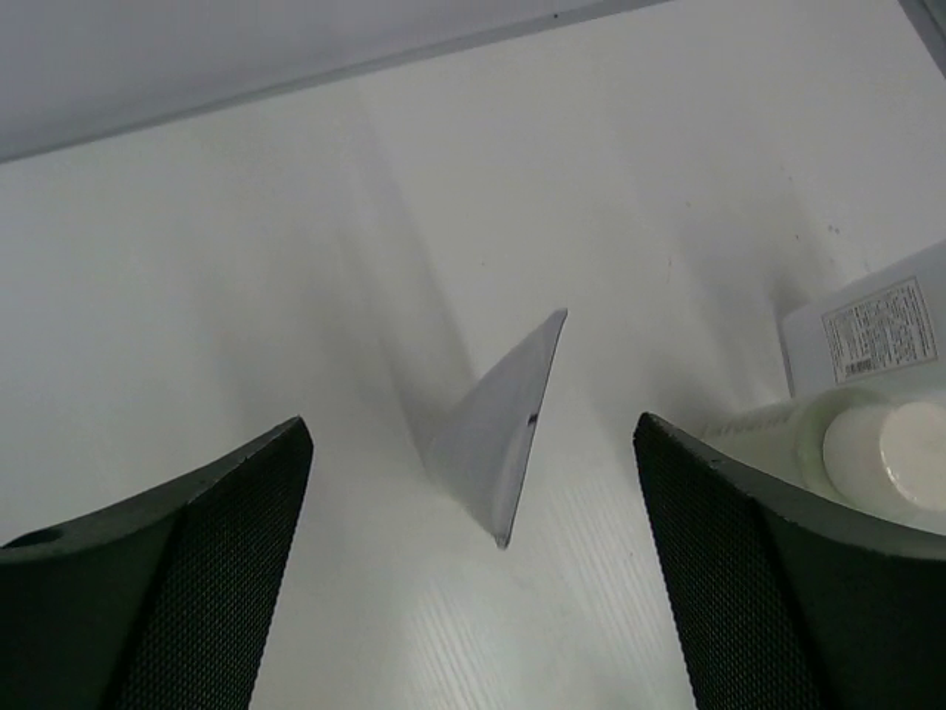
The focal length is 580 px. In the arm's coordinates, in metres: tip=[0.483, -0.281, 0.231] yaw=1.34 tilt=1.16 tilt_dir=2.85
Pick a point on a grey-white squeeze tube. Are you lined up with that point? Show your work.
Grey-white squeeze tube: pixel (478, 454)
Spot straight below the gripper: (430, 482)
Error right in the picture ≈ 0.011 m
Error up in the picture ≈ 0.002 m
Picture right, in the arm's axes = (cos(yaw), sin(yaw)) = (cos(1.34), sin(1.34)) = (0.229, 0.973)
Picture up, in the arm's axes = (-sin(yaw), cos(yaw)) = (-0.973, 0.229)
Move = error right × picture right + error up × picture up = 0.011 × (0.229, 0.973) + 0.002 × (-0.973, 0.229) = (0.001, 0.011) m
Target = tip + move = (0.483, -0.281) + (0.001, 0.011) = (0.484, -0.270) m
Distance to move = √(0.001² + 0.011²) = 0.011 m
Lined up (within 0.02 m)? 0.011 < 0.02, so yes
